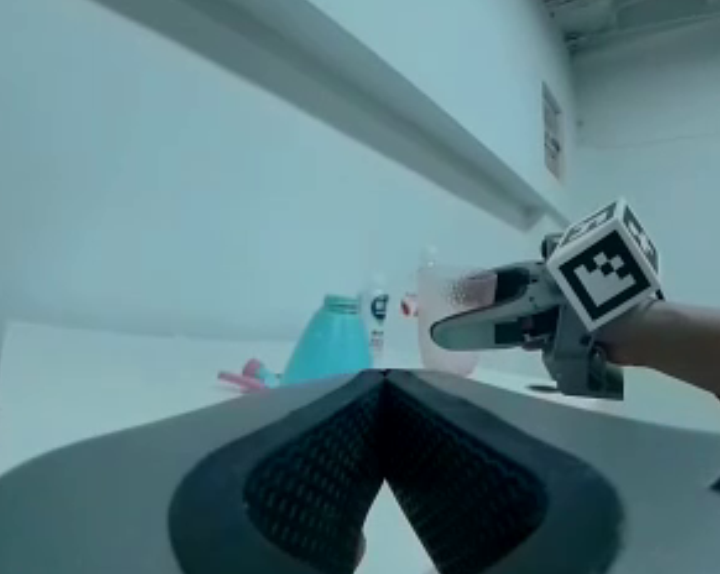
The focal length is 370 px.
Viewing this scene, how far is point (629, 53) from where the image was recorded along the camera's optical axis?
212.7 centimetres

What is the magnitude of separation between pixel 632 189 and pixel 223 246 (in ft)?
8.741

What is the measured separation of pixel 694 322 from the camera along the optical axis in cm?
25.2

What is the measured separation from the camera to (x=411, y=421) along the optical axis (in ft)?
0.340

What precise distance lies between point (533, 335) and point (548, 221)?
214.9cm

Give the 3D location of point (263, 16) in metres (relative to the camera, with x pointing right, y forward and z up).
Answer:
(-0.236, 0.702, 0.613)

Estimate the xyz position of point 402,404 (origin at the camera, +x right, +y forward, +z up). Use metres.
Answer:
(0.012, 0.107, -0.033)

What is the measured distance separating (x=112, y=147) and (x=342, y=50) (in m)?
0.589

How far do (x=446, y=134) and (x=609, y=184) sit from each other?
1.829 metres

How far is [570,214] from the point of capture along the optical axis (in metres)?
2.269

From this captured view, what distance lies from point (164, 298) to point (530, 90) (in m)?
1.926

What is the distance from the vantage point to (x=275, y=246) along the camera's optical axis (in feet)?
2.835

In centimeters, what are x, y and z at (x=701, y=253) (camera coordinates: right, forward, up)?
(216.6, 188.7, 8.6)

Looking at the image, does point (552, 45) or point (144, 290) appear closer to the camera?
point (144, 290)

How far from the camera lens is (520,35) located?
1.572 meters

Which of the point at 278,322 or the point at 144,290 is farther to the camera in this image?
the point at 278,322

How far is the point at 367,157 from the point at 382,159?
0.071m

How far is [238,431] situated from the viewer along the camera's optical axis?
83mm

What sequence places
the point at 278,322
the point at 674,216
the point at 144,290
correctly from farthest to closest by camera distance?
1. the point at 674,216
2. the point at 278,322
3. the point at 144,290

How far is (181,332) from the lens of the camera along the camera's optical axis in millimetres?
728

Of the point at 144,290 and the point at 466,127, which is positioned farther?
the point at 466,127

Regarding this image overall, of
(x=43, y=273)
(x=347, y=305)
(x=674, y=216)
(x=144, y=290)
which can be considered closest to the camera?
(x=347, y=305)

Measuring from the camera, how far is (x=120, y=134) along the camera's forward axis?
0.583 meters
